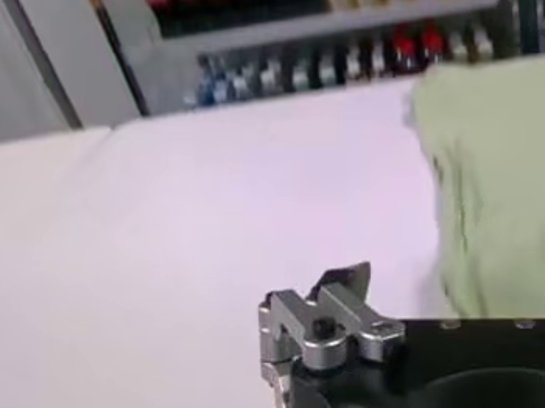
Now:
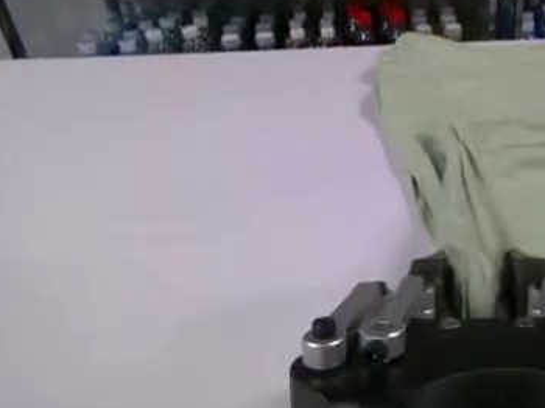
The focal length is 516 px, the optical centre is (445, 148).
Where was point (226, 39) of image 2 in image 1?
[296, 79]
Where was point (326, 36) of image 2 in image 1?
[377, 67]
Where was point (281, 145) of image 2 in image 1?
[350, 150]
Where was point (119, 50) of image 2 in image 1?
[213, 99]
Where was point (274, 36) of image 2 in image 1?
[335, 72]
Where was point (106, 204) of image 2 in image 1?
[253, 192]
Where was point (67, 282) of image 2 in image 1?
[244, 231]
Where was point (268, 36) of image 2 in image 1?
[330, 72]
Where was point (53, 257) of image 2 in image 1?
[233, 220]
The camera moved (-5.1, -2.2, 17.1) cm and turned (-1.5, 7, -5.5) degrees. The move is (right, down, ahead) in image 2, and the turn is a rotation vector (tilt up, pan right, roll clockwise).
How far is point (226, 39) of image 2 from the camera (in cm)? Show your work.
Same point in image 1: (296, 79)
Lens distortion: small
Without the rotation = (296, 79) rotated by (1.5, -7, 5.5) degrees = (233, 44)
Shift in x = 233 - 226 = 7 px, too small to triangulate
Depth by eye: about 113.9 cm
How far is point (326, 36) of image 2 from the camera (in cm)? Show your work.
Same point in image 1: (377, 67)
Lens distortion: small
Without the rotation = (377, 67) rotated by (1.5, -7, 5.5) degrees = (320, 42)
Shift in x = 320 - 326 = -6 px, too small to triangulate
Depth by eye: about 116.9 cm
